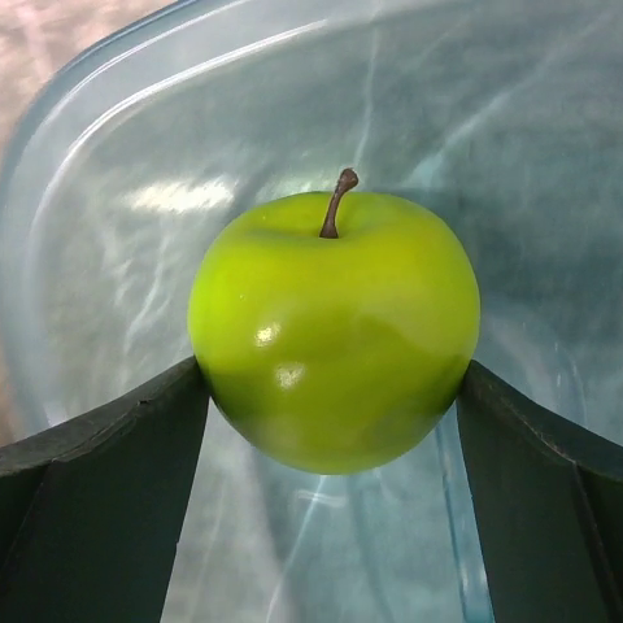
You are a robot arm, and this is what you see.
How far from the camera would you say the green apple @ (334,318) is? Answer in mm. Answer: Roughly 115 mm.
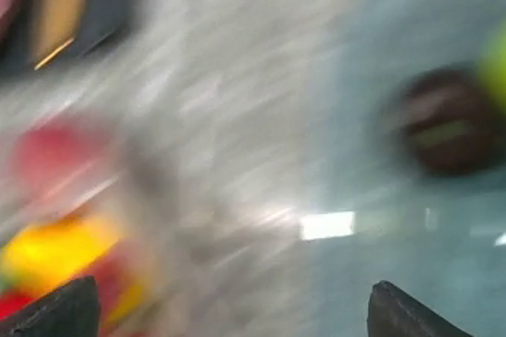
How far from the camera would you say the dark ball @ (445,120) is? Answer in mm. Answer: Roughly 282 mm.
